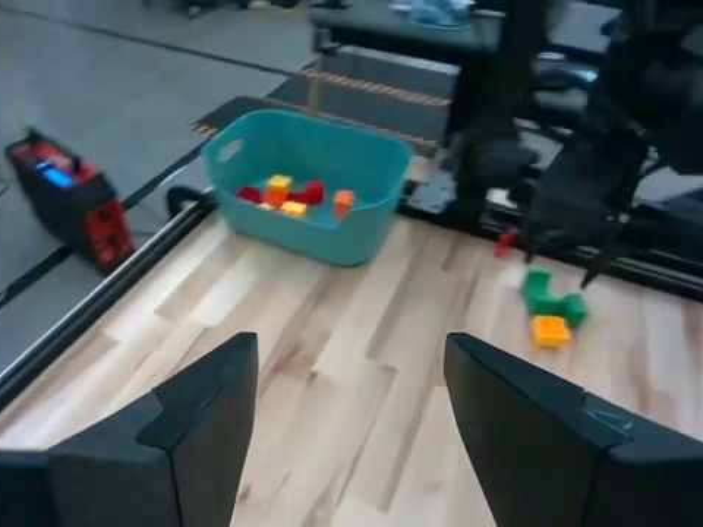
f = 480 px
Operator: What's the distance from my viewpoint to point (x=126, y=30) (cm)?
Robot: Point (x=126, y=30) sits about 376.4 cm away.
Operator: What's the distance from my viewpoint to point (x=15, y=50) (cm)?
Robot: Point (x=15, y=50) sits about 332.3 cm away.
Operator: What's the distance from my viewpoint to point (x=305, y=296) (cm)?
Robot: Point (x=305, y=296) sits about 62.7 cm away.
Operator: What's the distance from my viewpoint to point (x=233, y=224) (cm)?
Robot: Point (x=233, y=224) sits about 69.7 cm away.
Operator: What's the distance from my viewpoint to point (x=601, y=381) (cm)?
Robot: Point (x=601, y=381) sits about 56.7 cm away.
